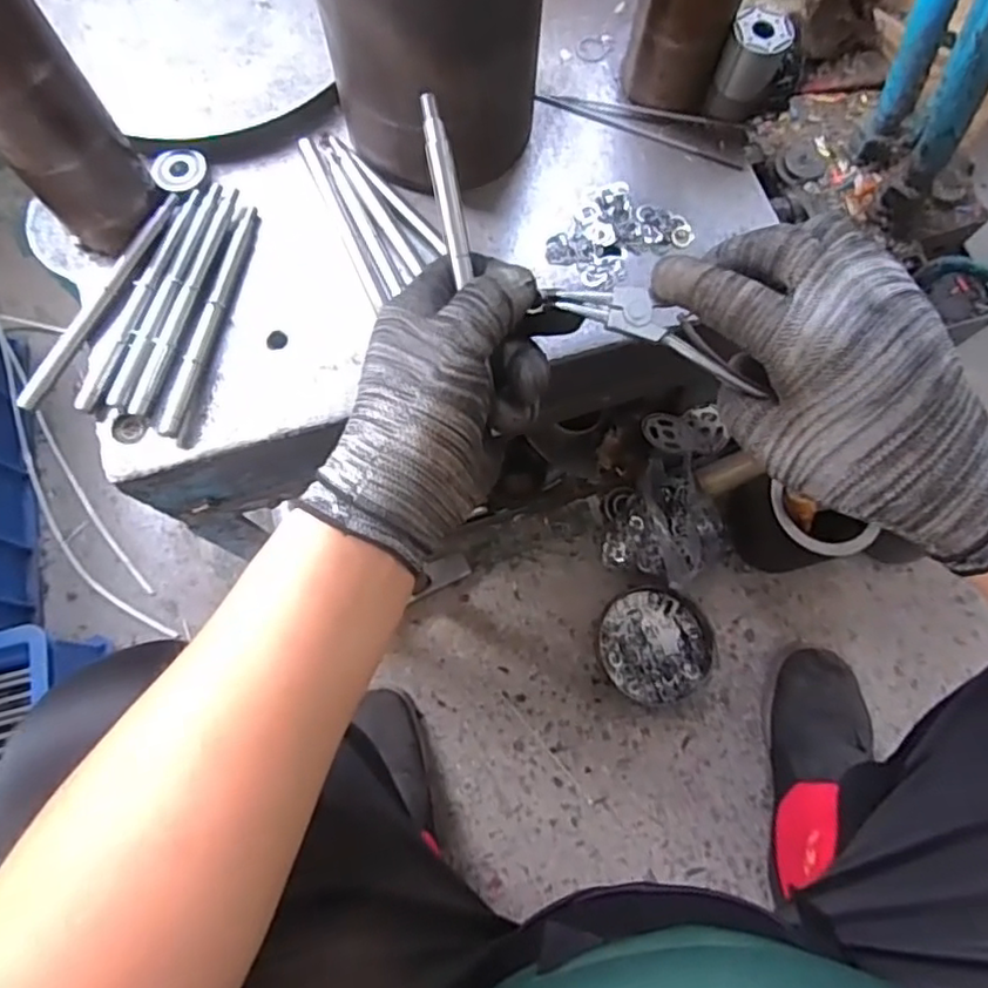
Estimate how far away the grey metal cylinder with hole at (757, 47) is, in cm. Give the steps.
Opposite edges: (774, 9), (739, 103)
Real span ~ 6.7 cm
Span in the image = sqrt((774 - 739)**2 + (103 - 9)**2) = 100 px
Focal length ~ 720 px
Distance = focal length * real span / span in the image = 720 * 6.7 / 100 = 48.2 cm
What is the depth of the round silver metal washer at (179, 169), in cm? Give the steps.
Opposite edges: (150, 172), (207, 172)
Real span ~ 3.9 cm
Span in the image = 207 - 150 = 57 px
Distance = focal length * real span / span in the image = 720 * 3.9 / 57 = 49.3 cm
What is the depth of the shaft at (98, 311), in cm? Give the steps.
Opposite edges: (175, 196), (22, 411)
Real span ~ 16.8 cm
Span in the image = sqrt((175 - 22)**2 + (411 - 196)**2) = 264 px
Distance = focal length * real span / span in the image = 720 * 16.8 / 264 = 45.8 cm
